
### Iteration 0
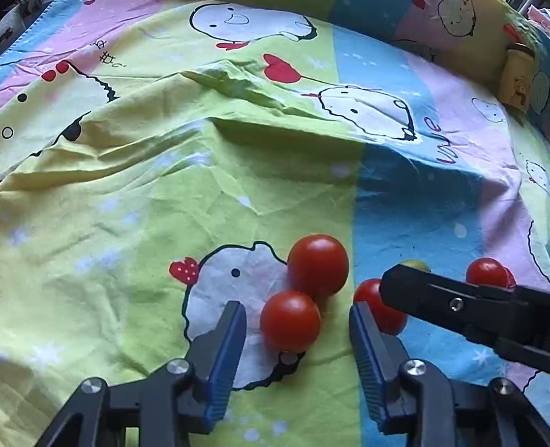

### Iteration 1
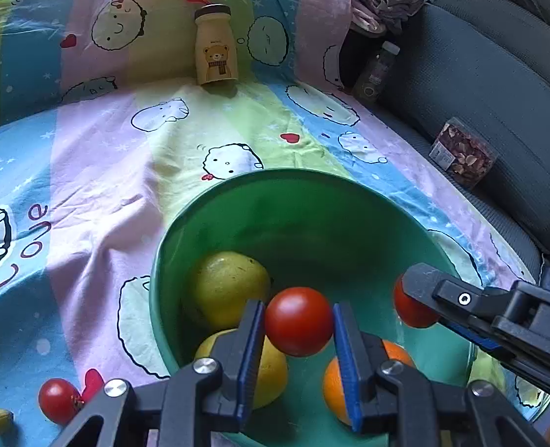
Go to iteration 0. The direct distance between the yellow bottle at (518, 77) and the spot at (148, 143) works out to 0.606 m.
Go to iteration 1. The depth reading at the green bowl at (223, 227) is 0.224 m.
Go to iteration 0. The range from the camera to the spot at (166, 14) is 0.281 m.
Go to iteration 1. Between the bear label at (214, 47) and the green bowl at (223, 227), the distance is 0.339 m.
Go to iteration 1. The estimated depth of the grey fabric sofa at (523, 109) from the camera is 0.445 m.
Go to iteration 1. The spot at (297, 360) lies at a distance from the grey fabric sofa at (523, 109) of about 0.662 m.
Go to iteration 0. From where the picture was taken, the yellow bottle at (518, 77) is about 0.374 m away.
